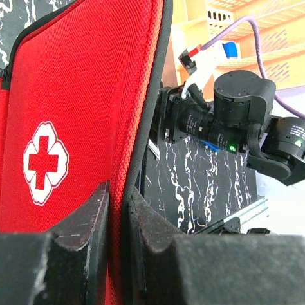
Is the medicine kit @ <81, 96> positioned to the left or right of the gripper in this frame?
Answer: left
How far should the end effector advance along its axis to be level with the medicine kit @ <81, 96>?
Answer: 5.6 centimeters
